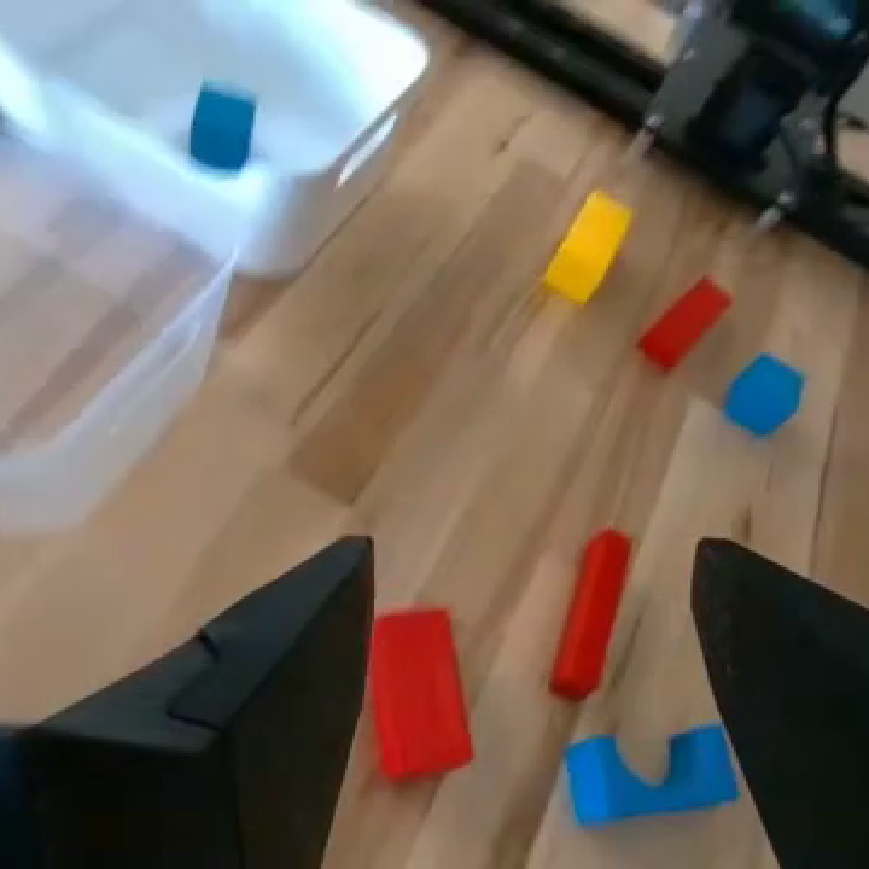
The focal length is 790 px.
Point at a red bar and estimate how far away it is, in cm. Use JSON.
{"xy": [597, 611], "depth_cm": 34.2}
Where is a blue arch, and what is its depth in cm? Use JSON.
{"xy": [650, 800], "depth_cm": 30.3}
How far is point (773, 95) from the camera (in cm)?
52.1
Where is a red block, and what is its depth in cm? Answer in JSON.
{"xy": [418, 689], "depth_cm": 29.6}
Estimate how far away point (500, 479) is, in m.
0.39
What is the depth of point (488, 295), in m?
0.45
